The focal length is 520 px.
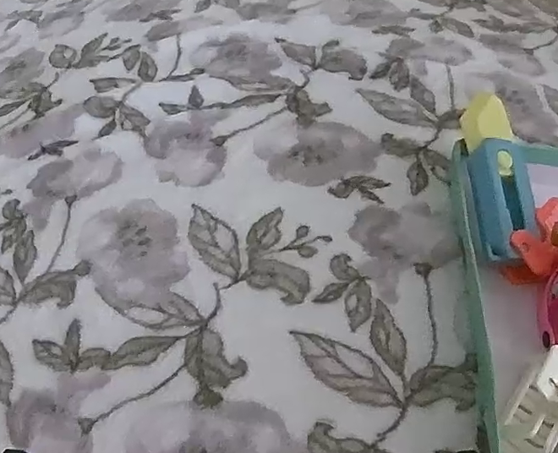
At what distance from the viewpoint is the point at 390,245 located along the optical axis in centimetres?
28.6

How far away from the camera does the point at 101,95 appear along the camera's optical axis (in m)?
0.36

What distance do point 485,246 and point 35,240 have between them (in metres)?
0.26

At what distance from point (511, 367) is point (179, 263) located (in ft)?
0.61

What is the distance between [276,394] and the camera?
235 millimetres

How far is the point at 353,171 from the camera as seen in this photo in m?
0.32

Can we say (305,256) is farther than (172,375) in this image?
Yes

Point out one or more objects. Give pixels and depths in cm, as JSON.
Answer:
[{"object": "teal-rimmed white tray", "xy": [489, 375], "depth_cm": 20.8}, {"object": "floral bedspread", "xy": [71, 282], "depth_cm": 27.8}]

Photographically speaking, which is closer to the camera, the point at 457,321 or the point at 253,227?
the point at 457,321

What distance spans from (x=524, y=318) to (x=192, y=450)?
18.3cm

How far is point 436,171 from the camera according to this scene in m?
0.32

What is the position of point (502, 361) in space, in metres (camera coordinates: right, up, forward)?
(0.114, -0.064, 0.238)

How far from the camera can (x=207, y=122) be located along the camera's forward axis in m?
0.35

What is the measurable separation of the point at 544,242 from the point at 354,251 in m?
0.11

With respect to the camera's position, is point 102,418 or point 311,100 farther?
point 311,100

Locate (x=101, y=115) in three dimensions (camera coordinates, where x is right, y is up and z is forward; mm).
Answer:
(-127, 84, 358)

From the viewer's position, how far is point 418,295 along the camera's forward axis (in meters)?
0.27

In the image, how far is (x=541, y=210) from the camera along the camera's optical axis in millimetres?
262
